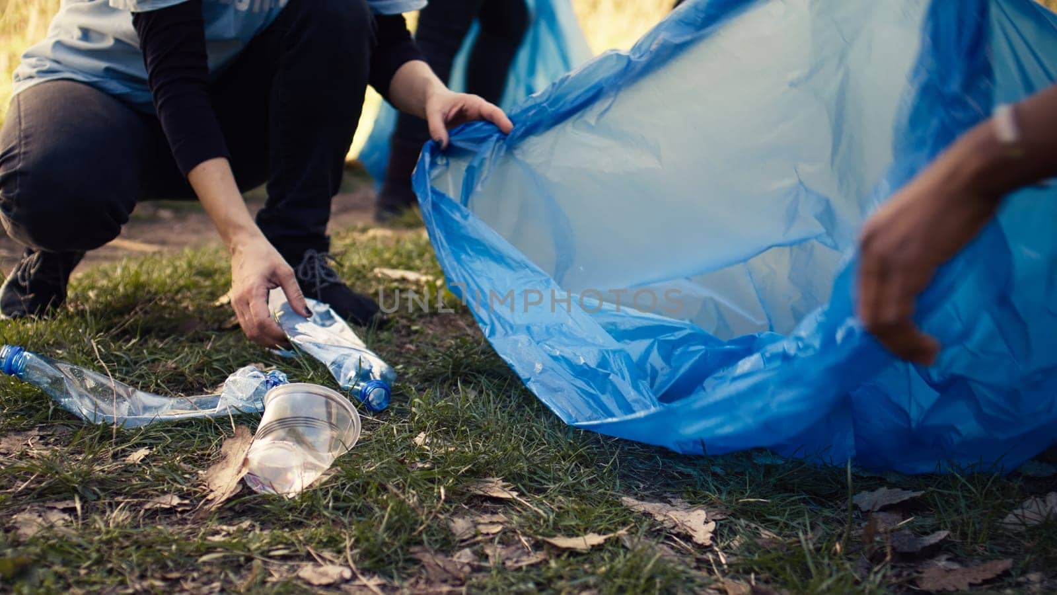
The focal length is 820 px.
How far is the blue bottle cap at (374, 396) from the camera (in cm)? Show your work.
Endpoints: (357, 396), (391, 396)
Physical span ≈ 5.3 cm
Apparent span = 391 - 357 = 34 px
Depth = focal length × physical span / apparent span = 820 × 5.3 / 34 = 127.8 cm
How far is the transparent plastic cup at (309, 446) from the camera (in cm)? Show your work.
Endpoints: (252, 438), (358, 438)
Physical span ≈ 15.0 cm
Apparent span = 358 - 252 = 106 px
Depth = focal length × physical span / apparent span = 820 × 15.0 / 106 = 116.0 cm
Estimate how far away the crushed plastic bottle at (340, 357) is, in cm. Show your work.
Endpoints: (272, 289), (390, 401)
Physical span ≈ 27.9 cm
Apparent span = √((390 - 272)² + (401 - 289)²) = 163 px
Depth = focal length × physical span / apparent span = 820 × 27.9 / 163 = 140.4 cm
